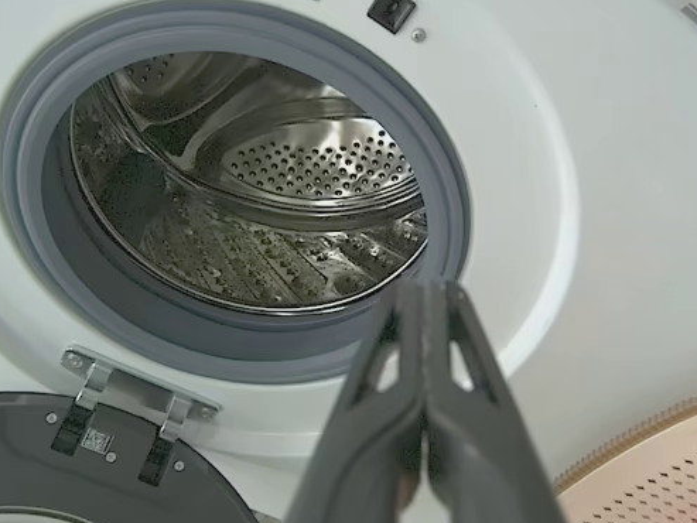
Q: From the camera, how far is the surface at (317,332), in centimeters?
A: ~66cm
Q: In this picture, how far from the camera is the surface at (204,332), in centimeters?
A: ~65cm
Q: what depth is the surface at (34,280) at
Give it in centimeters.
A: ~59cm
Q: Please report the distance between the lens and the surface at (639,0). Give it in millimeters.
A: ~381mm
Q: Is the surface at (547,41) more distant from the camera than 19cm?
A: Yes
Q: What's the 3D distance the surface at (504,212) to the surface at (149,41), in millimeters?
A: ~260mm
